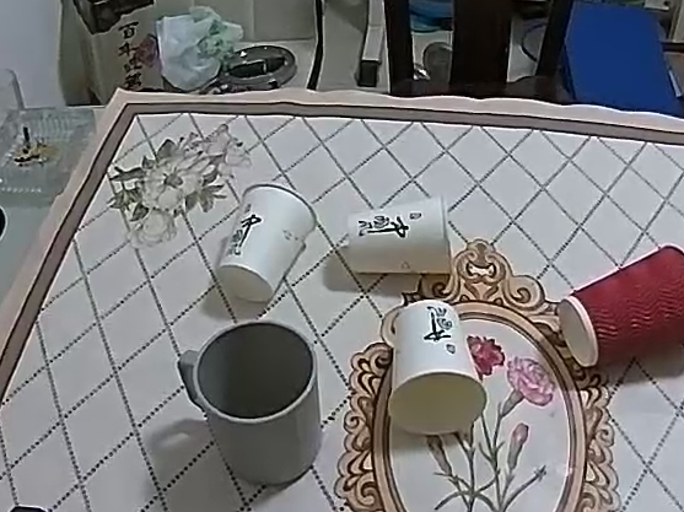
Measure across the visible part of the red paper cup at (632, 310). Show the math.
Actual size ≈ 8.1 cm
Edge pixels: (613, 271), (656, 357)
Size in the image = sqrt((656 - 613)^2 + (357 - 271)^2) = 96 px
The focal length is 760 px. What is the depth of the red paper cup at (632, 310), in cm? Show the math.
Depth = focal length * actual size / size in the image = 760 * 8.1 / 96 = 64.1 cm
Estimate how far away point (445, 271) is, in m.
0.686
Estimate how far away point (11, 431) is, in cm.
59.0
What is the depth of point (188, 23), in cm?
140.6
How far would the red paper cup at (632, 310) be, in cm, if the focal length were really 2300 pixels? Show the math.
Depth = focal length * actual size / size in the image = 2300 * 8.1 / 96 = 194.1 cm
